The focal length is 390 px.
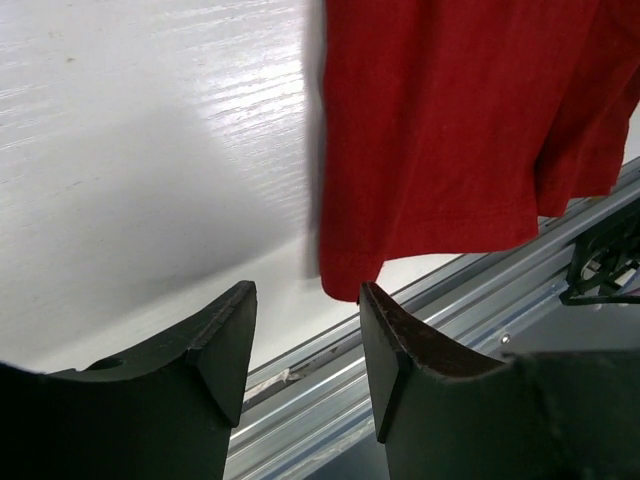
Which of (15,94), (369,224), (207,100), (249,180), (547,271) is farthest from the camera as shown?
(547,271)

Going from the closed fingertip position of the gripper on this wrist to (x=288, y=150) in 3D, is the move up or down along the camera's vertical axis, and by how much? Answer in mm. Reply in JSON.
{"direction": "up", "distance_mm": 53}

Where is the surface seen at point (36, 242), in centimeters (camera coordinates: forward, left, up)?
(12.1, 9.0, 0.1)

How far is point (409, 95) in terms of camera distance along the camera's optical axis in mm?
150

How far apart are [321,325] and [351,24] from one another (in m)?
0.142

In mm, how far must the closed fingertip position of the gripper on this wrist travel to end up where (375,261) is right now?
42

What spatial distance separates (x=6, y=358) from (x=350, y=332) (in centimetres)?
15.6

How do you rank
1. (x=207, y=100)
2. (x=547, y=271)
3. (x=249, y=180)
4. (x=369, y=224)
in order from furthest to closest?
(x=547, y=271)
(x=369, y=224)
(x=249, y=180)
(x=207, y=100)

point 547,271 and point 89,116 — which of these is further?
point 547,271

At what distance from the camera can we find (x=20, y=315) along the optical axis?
0.129m

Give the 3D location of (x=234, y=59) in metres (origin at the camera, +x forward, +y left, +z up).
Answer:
(0.124, 0.028, 0.059)

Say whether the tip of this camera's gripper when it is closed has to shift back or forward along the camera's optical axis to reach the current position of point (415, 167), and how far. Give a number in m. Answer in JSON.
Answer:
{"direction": "forward", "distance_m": 0.025}

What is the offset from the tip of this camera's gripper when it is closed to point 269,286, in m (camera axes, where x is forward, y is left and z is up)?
(0.029, 0.018, -0.002)

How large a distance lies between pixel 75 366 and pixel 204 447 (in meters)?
0.092

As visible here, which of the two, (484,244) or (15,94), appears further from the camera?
(484,244)

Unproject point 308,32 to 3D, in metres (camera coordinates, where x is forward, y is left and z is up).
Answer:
(0.131, 0.005, 0.072)

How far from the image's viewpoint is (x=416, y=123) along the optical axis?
0.155 m

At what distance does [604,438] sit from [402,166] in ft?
0.464

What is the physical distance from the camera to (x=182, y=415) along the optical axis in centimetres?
7.3

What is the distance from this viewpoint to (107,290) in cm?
14.0

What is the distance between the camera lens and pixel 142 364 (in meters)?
0.073

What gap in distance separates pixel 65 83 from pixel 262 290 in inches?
4.15

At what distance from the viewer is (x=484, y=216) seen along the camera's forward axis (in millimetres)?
210

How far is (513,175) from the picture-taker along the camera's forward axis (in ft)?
0.685

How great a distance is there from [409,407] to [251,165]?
0.340ft

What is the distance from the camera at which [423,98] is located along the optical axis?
152mm
